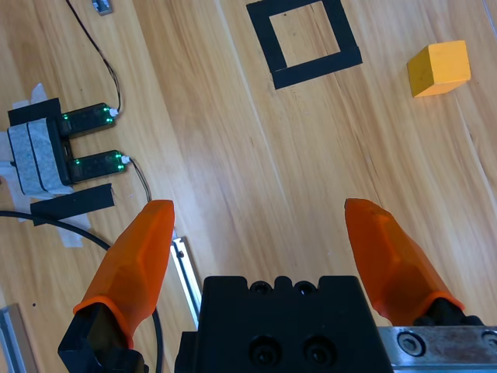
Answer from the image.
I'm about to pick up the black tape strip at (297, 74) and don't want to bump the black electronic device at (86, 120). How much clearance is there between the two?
172 millimetres.
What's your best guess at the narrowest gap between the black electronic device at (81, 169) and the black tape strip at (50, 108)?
54 millimetres.
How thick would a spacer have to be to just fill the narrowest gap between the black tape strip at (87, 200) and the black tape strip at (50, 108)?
83 millimetres.
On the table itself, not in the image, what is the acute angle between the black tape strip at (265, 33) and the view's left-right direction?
70 degrees.
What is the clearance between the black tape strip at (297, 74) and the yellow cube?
49 millimetres.
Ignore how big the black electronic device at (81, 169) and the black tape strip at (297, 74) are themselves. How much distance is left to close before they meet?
180 millimetres.
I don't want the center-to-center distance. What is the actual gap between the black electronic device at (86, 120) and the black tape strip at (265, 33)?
171 millimetres.
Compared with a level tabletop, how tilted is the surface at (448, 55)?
0 degrees.
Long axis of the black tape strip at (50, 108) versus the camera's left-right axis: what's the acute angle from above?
16 degrees.
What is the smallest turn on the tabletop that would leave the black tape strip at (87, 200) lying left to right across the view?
15 degrees.
